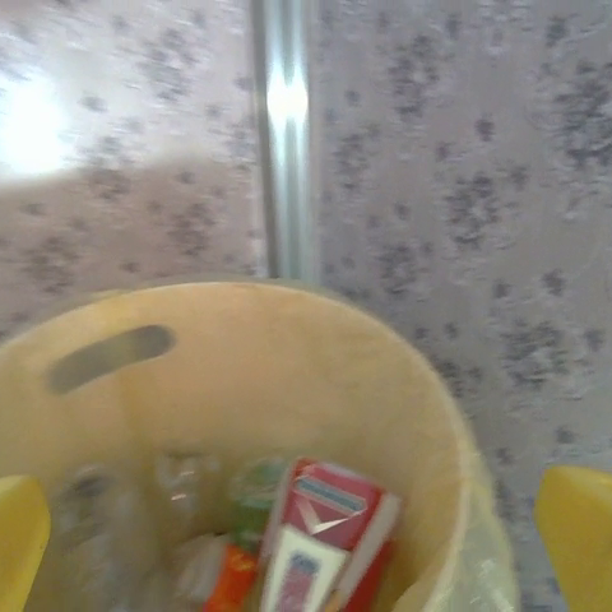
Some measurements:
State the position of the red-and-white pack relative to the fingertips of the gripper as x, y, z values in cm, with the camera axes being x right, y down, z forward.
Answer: (1.8, 8.5, 15.9)
